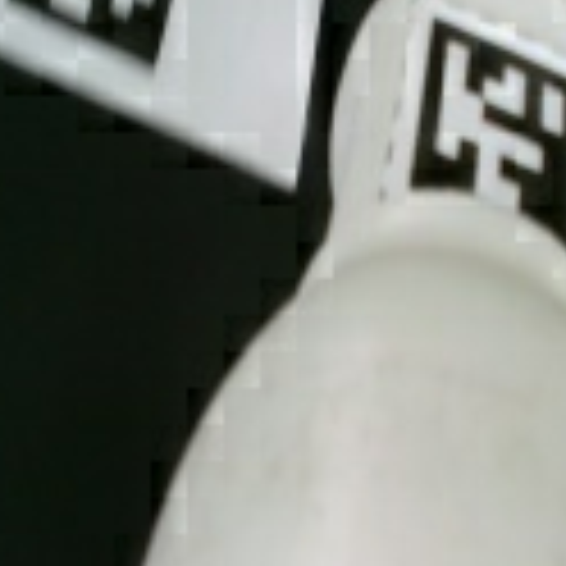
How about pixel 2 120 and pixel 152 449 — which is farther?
pixel 2 120

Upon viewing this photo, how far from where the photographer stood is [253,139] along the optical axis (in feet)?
0.802

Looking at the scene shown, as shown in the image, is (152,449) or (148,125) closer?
(152,449)

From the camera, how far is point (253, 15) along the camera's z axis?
26.2 centimetres

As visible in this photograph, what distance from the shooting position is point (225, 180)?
237 mm

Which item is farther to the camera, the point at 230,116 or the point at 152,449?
the point at 230,116

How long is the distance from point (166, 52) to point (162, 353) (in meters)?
0.066

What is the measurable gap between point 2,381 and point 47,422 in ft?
0.046

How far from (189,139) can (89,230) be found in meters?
0.036

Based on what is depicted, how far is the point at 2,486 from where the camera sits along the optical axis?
0.196 meters

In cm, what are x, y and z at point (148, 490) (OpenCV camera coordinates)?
(-3.6, 3.2, 20.0)

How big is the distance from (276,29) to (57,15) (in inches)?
2.82

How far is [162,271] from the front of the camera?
223 mm

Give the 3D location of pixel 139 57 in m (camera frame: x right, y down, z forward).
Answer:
(-0.047, -0.042, 0.248)

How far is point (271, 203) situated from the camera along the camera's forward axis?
237 millimetres

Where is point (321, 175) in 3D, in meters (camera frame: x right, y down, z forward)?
(0.013, -0.020, 0.244)

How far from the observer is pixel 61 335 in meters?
0.212

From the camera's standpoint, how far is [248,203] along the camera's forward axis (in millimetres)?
236

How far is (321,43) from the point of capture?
0.263 meters

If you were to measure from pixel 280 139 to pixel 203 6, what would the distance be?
4.0 centimetres

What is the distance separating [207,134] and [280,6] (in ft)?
0.146
